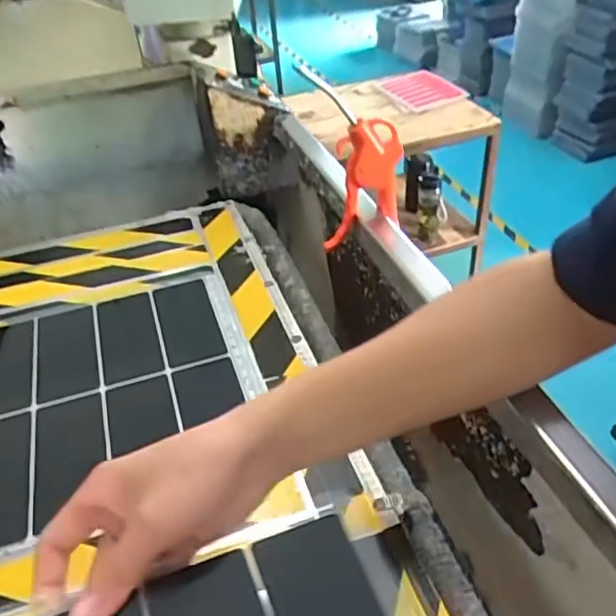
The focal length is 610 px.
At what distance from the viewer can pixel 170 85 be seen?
92.0 centimetres

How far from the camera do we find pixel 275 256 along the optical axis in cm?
74.4

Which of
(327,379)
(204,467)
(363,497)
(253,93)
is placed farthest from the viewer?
(253,93)

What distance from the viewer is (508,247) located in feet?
7.822

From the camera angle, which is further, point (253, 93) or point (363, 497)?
point (253, 93)

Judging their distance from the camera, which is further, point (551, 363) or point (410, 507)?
point (410, 507)

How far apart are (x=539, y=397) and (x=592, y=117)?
7.970 ft

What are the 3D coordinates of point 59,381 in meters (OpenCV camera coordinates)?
(-0.266, 0.079, 0.650)

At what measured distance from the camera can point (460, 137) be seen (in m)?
1.703

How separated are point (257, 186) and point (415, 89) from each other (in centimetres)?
125.2

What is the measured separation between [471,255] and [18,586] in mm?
1742

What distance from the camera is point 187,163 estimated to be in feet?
3.410

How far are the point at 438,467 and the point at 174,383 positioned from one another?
0.317 meters

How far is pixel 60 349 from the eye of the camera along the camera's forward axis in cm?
65.4

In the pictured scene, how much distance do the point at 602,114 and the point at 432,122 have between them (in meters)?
1.147

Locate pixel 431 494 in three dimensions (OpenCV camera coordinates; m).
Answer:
(0.142, 0.214, 0.696)

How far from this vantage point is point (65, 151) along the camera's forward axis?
39.12 inches

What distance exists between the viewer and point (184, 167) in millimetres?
1043

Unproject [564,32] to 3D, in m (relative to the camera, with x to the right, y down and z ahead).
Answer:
(0.989, -1.061, 2.338)

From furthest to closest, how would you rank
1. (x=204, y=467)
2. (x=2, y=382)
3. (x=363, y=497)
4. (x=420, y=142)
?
1. (x=420, y=142)
2. (x=2, y=382)
3. (x=363, y=497)
4. (x=204, y=467)

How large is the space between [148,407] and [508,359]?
0.339 m

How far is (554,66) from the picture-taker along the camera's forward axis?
2447mm

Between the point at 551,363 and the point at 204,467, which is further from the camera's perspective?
the point at 551,363
